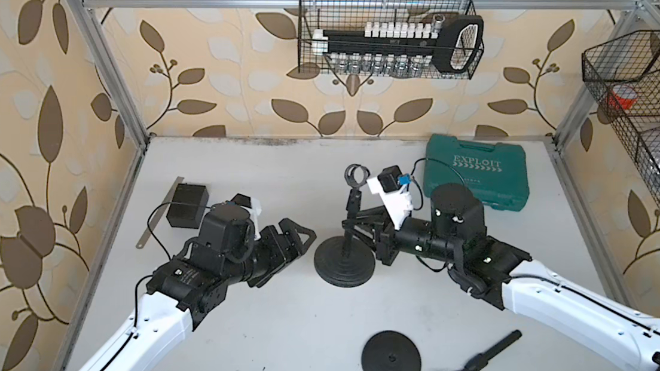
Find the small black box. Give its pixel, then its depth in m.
(187, 198), 1.061 m
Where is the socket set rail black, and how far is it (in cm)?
(378, 48), 86.0 cm
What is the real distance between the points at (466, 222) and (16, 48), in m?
0.812
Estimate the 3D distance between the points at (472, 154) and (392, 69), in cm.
37.0
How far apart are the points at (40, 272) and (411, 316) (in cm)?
73.8
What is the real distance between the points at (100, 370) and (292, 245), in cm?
31.2
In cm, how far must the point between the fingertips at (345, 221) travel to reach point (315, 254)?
9.9
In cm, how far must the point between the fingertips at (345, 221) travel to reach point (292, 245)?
11.0
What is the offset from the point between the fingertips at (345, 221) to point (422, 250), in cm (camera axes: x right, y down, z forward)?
11.3, 3.6, -8.6
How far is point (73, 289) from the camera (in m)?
0.955
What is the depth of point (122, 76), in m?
1.113
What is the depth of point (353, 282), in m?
0.756
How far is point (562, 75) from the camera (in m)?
1.106
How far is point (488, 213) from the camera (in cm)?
106.8
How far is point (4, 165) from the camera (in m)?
0.758
